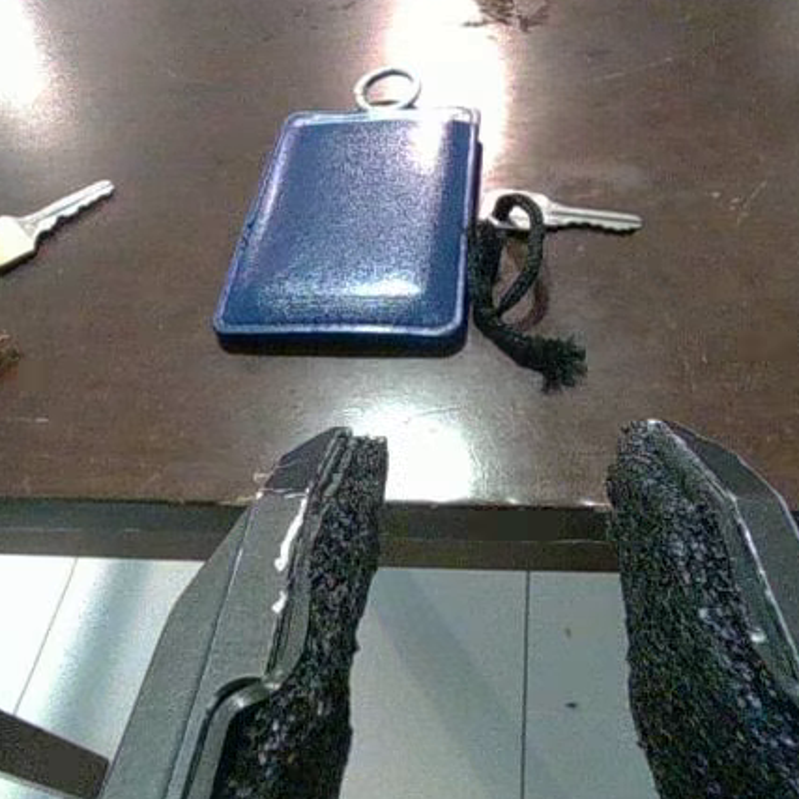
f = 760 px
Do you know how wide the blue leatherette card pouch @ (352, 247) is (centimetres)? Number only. 6.8
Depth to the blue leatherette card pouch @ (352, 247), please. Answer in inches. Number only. 8.7
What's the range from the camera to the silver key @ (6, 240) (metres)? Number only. 0.246
